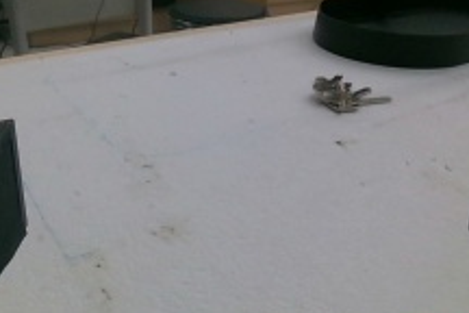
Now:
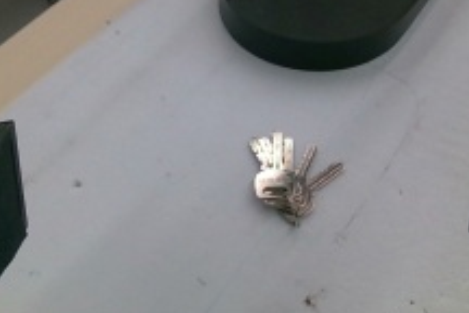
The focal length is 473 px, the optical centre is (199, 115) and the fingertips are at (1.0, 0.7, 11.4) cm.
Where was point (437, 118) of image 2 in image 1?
out of view
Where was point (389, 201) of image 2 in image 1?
[428, 119]
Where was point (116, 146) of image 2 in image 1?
[209, 67]
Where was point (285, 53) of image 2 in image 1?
[358, 45]
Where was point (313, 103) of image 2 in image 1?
[375, 76]
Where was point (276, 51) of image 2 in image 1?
[351, 44]
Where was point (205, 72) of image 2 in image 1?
[291, 54]
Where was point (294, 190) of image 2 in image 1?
[344, 88]
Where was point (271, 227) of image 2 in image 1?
[320, 111]
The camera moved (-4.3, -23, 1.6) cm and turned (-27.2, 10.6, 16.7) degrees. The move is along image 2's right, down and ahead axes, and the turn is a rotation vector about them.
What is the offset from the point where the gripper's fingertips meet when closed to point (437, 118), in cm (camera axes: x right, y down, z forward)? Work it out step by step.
Match in image 1: out of view, so can't triangulate
Depth: about 30.7 cm
Right of the camera = (x - centre x) * depth / focal length = (437 - 199) * 30.7 / 473 = 15.4 cm
Down from the camera = (y - centre y) * depth / focal length = (118 - 115) * 30.7 / 473 = 0.2 cm
From the fingertips = (right, down, depth) - fingertips = (15.4, 0.2, 30.7) - (1.0, 0.7, 11.4) = (14.4, -0.5, 19.3) cm
Between the fingers? no
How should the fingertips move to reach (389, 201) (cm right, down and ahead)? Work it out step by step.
Match in image 1: (428, 119)
Lens distortion: small
With the camera's turn undone = (428, 119) rotated by (27.2, -10.6, -16.7) degrees = (309, -174)
Disparity in y = -174 - 201 = -375 px
Pixels from centre = -174 - 115 = -289 px
Depth = (focal length * move down - pixels from centre * move ahead) / disparity = (473 * (-23) - (-289) * 1.6) / (-375) = (-10879 - (-462.4)) / (-375) = -10416.6 / (-375) = 27.8 cm
Right of the camera = (x - centre x) * depth / focal length = (389 - 199) * 27.8 / 473 = 11.2 cm
Down from the camera = (y - centre y) * depth / focal length = (201 - 115) * 27.8 / 473 = 5.1 cm
From the fingertips = (right, down, depth) - fingertips = (11.2, 5.1, 27.8) - (1.0, 0.7, 11.4) = (10.2, 4.4, 16.4) cm
Between the fingers? no
